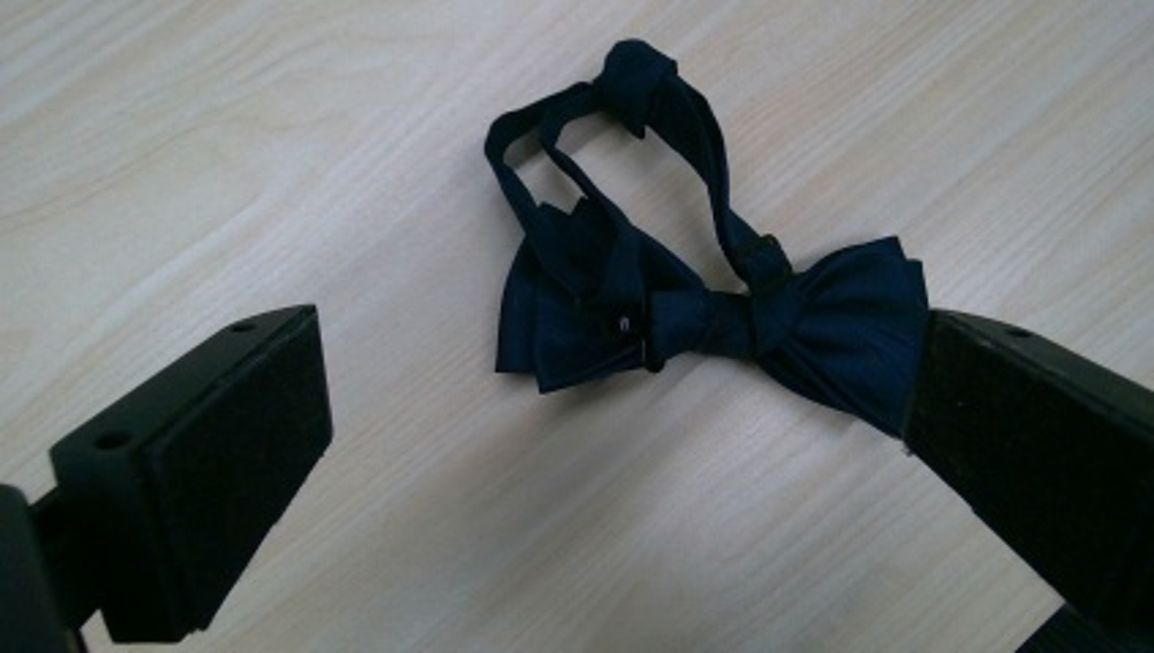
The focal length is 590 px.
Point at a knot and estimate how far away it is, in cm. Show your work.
Position in the image: (638, 66)
Edge pixels: (615, 116), (649, 48)
Size in pixels = √((649 - 615)² + (116 - 48)²) = 76 px
True size ≈ 1.9 cm
Distance from the camera = focal length × true size / size in pixels = 590 × 1.9 / 76 = 14.8 cm
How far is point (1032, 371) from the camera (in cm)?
7.2
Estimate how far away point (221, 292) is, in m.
0.16
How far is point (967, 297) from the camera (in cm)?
17.0
